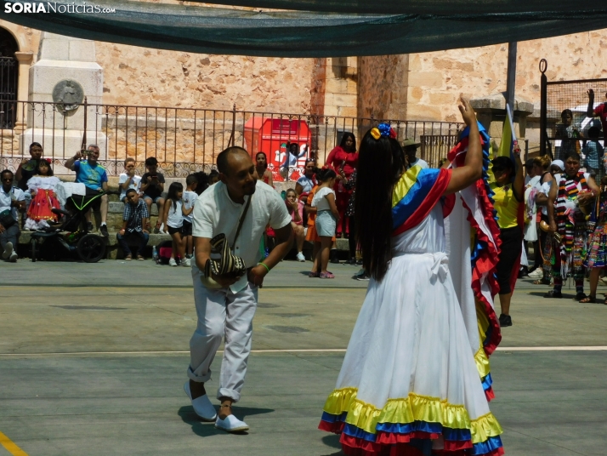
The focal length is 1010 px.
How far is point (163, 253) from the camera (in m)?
16.344
